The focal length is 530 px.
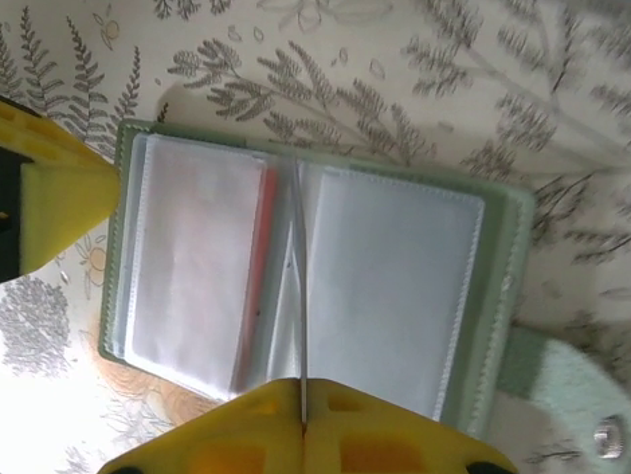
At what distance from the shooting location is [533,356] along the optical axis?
0.536ft

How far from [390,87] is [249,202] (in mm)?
62

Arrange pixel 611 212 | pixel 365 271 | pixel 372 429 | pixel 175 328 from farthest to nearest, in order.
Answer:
1. pixel 175 328
2. pixel 365 271
3. pixel 611 212
4. pixel 372 429

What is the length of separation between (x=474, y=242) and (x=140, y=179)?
0.13 metres

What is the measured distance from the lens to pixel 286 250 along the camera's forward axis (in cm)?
18.5

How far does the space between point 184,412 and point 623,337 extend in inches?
6.53

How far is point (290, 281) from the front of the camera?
185mm

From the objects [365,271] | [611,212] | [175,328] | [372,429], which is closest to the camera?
[372,429]

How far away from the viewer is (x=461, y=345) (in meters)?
0.16

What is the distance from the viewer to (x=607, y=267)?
152mm

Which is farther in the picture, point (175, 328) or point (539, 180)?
point (175, 328)

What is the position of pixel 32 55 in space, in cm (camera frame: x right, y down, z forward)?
(-13.2, -8.5, 23.5)

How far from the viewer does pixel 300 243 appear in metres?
0.18

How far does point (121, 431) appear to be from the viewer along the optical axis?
240 mm

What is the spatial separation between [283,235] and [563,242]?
0.09m

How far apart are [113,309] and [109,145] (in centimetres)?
7.0

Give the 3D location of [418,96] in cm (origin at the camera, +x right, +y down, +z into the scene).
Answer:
(3.3, -4.5, 16.7)

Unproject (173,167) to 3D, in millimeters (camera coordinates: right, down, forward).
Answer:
(-54, -27, 196)

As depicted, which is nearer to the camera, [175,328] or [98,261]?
[175,328]

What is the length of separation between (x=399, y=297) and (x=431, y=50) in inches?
3.11

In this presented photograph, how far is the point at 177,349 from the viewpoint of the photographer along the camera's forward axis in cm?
20.7

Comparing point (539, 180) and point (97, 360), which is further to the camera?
point (97, 360)

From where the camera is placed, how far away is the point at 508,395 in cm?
16.8
